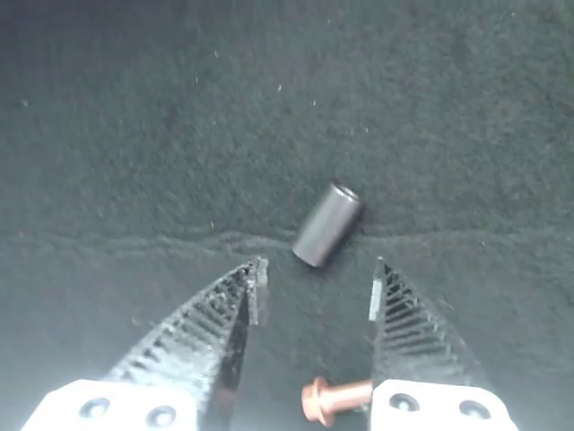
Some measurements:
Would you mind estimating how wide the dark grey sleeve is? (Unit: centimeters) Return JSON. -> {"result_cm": 1.8}
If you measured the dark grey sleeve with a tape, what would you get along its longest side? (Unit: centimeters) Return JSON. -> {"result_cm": 3.7}
